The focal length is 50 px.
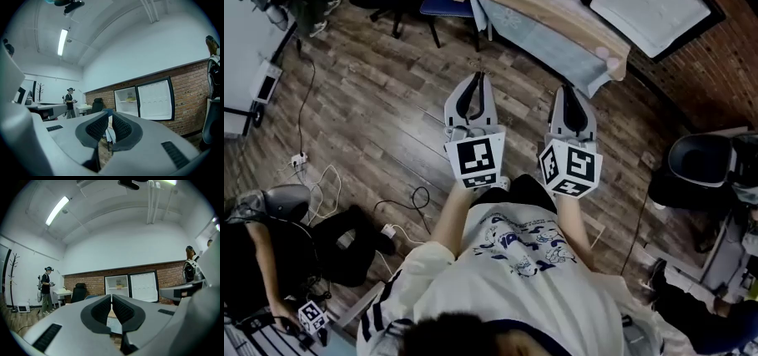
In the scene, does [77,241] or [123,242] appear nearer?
[123,242]

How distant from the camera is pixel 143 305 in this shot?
0.180 feet

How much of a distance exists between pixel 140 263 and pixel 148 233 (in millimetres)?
940

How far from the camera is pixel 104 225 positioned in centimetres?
163.3

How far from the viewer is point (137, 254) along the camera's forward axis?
3.493 ft

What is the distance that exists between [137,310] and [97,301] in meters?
0.058

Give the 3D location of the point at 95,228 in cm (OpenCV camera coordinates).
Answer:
(-58.7, -160.3, 170.8)

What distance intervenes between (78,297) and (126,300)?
1.630 meters

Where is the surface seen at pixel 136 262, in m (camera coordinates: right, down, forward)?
(0.555, -0.130, 1.036)

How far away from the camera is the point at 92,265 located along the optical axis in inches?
55.32

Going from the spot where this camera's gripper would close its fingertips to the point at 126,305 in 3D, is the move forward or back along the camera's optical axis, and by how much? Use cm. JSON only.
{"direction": "back", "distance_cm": 4.7}

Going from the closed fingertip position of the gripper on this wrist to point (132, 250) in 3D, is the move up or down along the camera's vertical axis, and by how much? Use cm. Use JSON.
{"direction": "up", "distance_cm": 48.4}

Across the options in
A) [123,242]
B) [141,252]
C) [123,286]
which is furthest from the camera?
[123,242]

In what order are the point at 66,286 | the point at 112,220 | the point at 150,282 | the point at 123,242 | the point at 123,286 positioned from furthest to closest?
the point at 66,286 → the point at 112,220 → the point at 123,242 → the point at 123,286 → the point at 150,282

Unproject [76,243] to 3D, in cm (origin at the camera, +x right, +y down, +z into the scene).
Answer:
(-151.5, -112.6, 196.2)

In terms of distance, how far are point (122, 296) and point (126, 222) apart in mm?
2119

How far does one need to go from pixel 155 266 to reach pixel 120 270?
82.9 cm

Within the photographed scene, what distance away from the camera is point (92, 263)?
4.620ft

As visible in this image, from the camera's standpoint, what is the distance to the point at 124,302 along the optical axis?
7.1cm

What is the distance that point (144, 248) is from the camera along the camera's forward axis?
1.037 meters

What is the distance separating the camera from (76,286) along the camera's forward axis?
139.8 centimetres

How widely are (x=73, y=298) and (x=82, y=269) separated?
94.6 centimetres

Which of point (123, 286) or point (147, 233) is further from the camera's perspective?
point (147, 233)

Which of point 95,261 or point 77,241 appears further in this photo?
point 77,241

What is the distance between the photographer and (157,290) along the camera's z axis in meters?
0.524

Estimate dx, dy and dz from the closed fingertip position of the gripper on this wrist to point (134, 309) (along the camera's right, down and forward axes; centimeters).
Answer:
(2.2, -0.3, -5.8)

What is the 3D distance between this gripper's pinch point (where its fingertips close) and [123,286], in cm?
81.5
